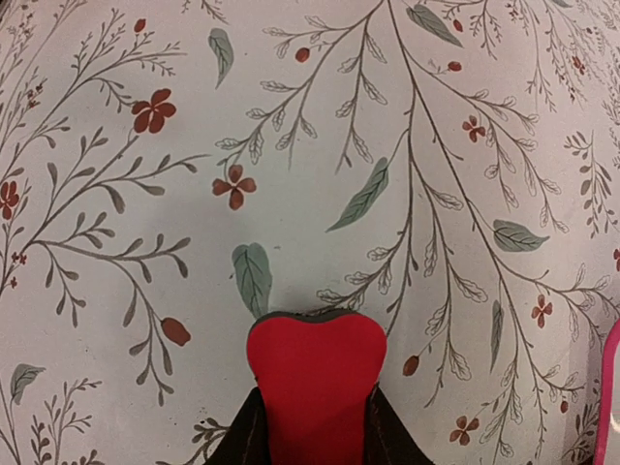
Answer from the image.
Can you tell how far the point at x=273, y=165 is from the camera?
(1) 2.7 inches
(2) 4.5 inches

2

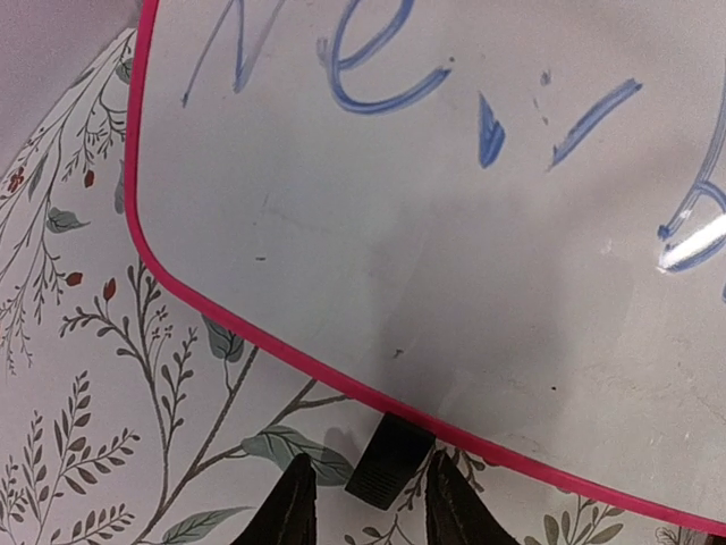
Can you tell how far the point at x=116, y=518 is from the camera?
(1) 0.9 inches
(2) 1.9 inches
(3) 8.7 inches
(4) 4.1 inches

4

